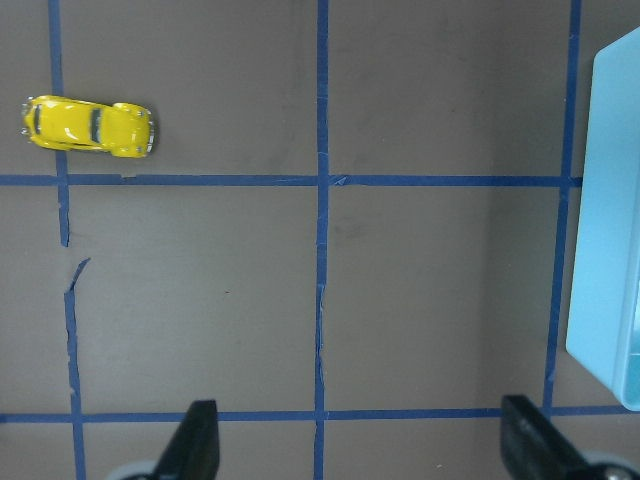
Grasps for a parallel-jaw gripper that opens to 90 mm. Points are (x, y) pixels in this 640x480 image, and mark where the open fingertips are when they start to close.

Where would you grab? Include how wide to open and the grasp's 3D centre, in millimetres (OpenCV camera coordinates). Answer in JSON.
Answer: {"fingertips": [[88, 162], [91, 92]], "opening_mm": 63, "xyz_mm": [-217, -101, 425]}

